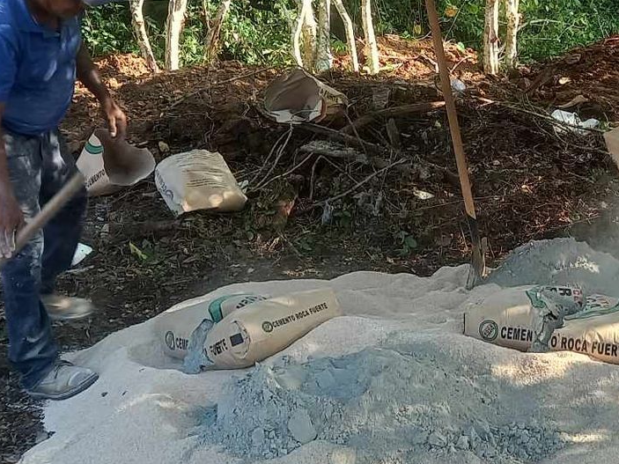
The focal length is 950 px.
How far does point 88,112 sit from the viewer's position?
689 cm

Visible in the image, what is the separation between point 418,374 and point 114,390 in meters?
1.10

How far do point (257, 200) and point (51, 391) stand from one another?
1.99 metres

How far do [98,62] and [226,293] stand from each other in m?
7.06

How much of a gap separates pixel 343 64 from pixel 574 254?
6.74m

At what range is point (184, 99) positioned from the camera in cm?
631

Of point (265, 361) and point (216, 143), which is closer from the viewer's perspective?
point (265, 361)

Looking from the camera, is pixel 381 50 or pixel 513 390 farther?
pixel 381 50

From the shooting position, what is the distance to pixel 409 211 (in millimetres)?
5251

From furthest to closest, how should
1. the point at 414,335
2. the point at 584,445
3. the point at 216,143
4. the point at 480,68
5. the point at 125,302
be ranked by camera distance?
1. the point at 480,68
2. the point at 216,143
3. the point at 125,302
4. the point at 414,335
5. the point at 584,445

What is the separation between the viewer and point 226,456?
2838mm

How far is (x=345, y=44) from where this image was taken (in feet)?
38.3

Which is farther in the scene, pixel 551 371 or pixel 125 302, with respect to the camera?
pixel 125 302

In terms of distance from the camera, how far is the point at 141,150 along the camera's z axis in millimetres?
3939

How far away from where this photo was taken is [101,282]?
489 cm

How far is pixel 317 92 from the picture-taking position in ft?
18.4

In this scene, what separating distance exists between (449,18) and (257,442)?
10.5 meters

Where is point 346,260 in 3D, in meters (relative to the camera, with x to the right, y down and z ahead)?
(0.20, 0.15, 4.99)

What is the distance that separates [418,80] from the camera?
303 inches

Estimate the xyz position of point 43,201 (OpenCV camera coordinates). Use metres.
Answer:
(-0.94, -0.11, 3.70)

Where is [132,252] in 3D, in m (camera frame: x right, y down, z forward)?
(-0.88, 0.10, 5.14)

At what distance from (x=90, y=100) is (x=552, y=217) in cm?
357

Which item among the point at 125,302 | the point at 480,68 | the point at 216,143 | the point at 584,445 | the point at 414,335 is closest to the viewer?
the point at 584,445
